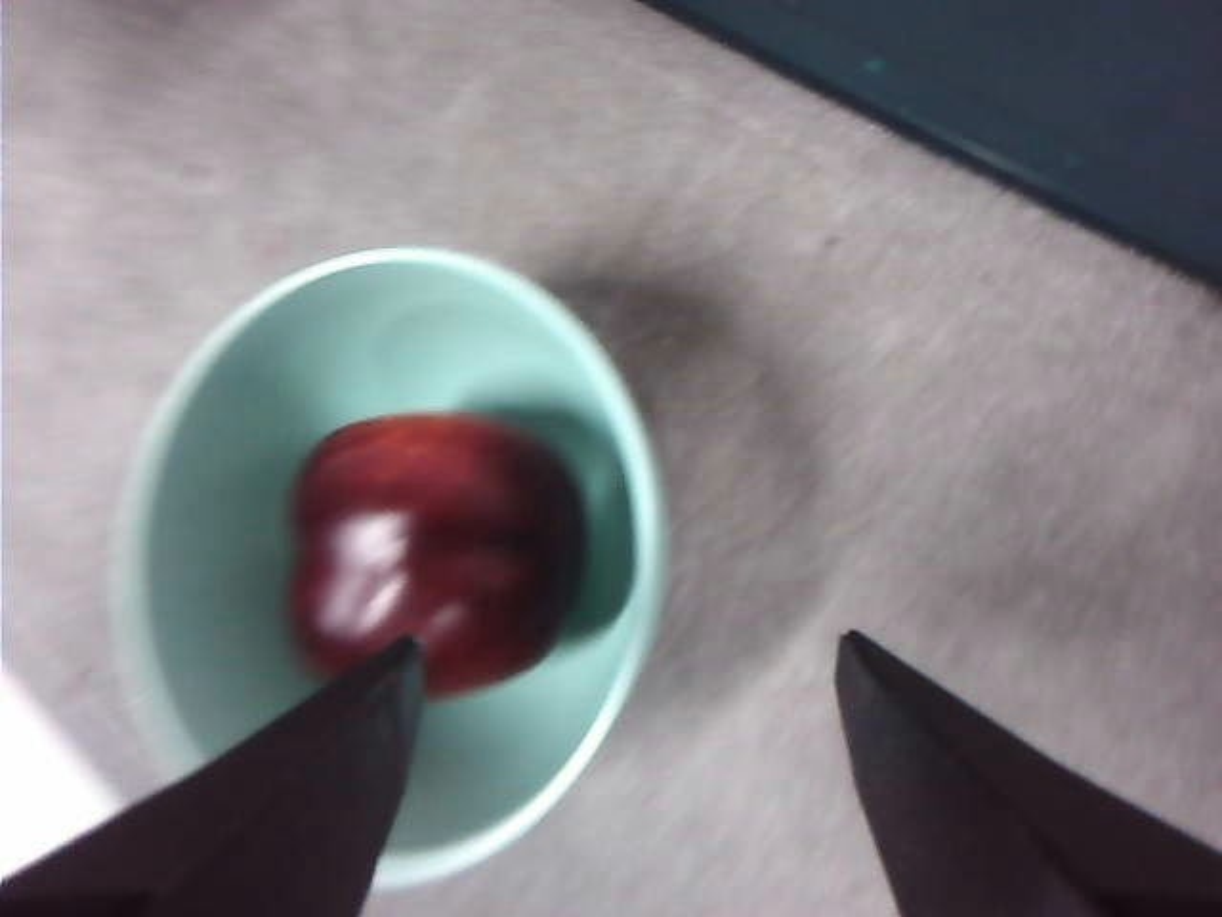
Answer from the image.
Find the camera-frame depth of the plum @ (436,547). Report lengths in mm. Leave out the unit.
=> 168
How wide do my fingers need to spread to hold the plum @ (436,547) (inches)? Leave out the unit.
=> 2.3
